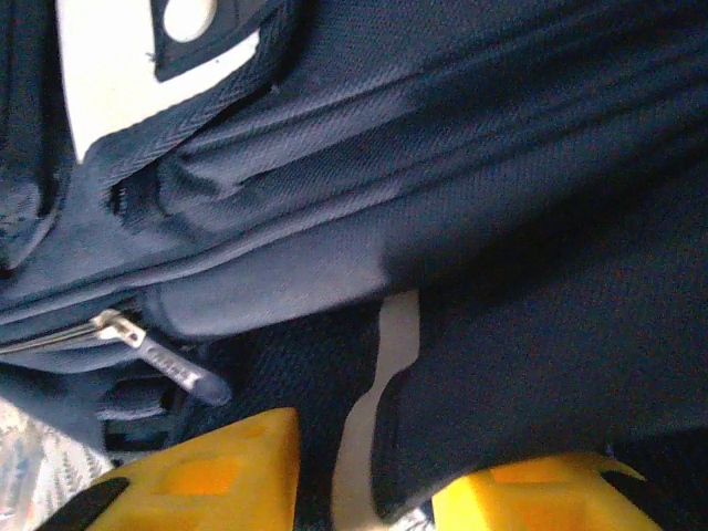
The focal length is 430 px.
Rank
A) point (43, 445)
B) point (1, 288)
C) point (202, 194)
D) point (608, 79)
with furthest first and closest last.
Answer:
point (43, 445), point (1, 288), point (202, 194), point (608, 79)

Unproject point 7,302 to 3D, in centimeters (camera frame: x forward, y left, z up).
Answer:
(13.3, 10.9, -1.2)

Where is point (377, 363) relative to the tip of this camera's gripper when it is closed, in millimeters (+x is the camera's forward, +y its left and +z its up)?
(3, -3, 14)

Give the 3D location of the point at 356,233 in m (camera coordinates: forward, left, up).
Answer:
(0.089, 0.000, 0.006)

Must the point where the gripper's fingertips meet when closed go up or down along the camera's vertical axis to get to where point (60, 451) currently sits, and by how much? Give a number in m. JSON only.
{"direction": "down", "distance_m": 0.105}

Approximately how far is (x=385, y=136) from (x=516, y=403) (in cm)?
5.1

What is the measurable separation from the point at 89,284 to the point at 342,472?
0.09 m

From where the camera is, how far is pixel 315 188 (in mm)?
87

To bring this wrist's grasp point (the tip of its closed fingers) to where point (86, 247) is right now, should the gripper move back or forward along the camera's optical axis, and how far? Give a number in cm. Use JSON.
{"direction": "forward", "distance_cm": 2.5}

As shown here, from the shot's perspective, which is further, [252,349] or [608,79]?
[252,349]

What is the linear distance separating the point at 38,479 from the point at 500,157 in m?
0.42

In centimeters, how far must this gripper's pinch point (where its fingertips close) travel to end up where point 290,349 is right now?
2.6

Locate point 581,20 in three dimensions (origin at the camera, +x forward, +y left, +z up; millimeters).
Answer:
(69, -36, 39)

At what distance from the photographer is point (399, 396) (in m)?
0.09

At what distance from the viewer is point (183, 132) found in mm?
91

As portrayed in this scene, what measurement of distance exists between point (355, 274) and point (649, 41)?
0.07 m

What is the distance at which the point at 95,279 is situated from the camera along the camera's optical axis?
0.393 feet

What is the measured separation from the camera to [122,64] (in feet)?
0.36

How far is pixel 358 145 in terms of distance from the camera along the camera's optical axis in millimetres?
83

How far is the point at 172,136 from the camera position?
0.09 m

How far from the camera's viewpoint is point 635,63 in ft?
0.22

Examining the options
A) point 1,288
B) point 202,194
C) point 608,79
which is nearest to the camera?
point 608,79

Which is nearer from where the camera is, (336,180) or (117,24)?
(336,180)

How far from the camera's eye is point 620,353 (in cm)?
6.3

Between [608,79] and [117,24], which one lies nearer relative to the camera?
[608,79]

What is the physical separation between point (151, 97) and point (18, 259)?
6.9cm

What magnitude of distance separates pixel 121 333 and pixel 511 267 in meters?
0.10
